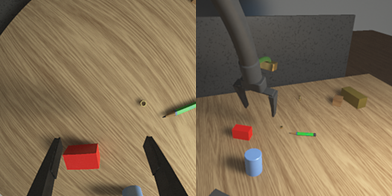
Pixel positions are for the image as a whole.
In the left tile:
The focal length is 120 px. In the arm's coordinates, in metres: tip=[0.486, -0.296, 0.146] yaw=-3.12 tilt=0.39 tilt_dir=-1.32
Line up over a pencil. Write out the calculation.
Pencil: pixel (184, 108)
Where the gripper would land: (104, 122)
Offset right in the image ~ 0.133 m
Offset up in the image ~ 0.024 m
Image right, in the arm's axes = (cos(yaw), sin(yaw)) = (cos(-3.12), sin(-3.12)) = (-1.000, -0.022)
Image up, in the arm's axes = (-sin(yaw), cos(yaw)) = (0.022, -1.000)
Move = offset right * image right + offset up * image up = 0.133 * (-1.000, -0.022) + 0.024 * (0.022, -1.000) = (-0.132, -0.027) m
New position = tip + move = (0.486, -0.296) + (-0.132, -0.027) = (0.354, -0.323) m
Distance to move = sqrt((-0.132)**2 + (-0.027)**2) = 0.135 m
Lined up already (within 0.02 m)? 0.135 >= 0.02, so no
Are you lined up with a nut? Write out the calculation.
Nut: pixel (144, 104)
Where the gripper would land: (104, 122)
Offset right in the image ~ 0.062 m
Offset up in the image ~ 0.030 m
Image right, in the arm's axes = (cos(yaw), sin(yaw)) = (cos(-3.12), sin(-3.12)) = (-1.000, -0.022)
Image up, in the arm's axes = (-sin(yaw), cos(yaw)) = (0.022, -1.000)
Move = offset right * image right + offset up * image up = 0.062 * (-1.000, -0.022) + 0.030 * (0.022, -1.000) = (-0.061, -0.031) m
New position = tip + move = (0.486, -0.296) + (-0.061, -0.031) = (0.425, -0.327) m
Distance to move = sqrt((-0.061)**2 + (-0.031)**2) = 0.068 m
Lined up (within 0.02 m)? 0.068 >= 0.02, so no
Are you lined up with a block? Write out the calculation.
Block: pixel (82, 157)
Where the gripper would land: (104, 122)
Offset right in the image ~ -0.031 m
Offset up in the image ~ -0.044 m
Image right, in the arm's axes = (cos(yaw), sin(yaw)) = (cos(-3.12), sin(-3.12)) = (-1.000, -0.022)
Image up, in the arm's axes = (-sin(yaw), cos(yaw)) = (0.022, -1.000)
Move = offset right * image right + offset up * image up = -0.031 * (-1.000, -0.022) + (-0.044) * (0.022, -1.000) = (0.030, 0.045) m
New position = tip + move = (0.486, -0.296) + (0.030, 0.045) = (0.516, -0.251) m
Distance to move = sqrt(0.030**2 + 0.045**2) = 0.054 m
Lined up (within 0.02 m)? 0.054 >= 0.02, so no
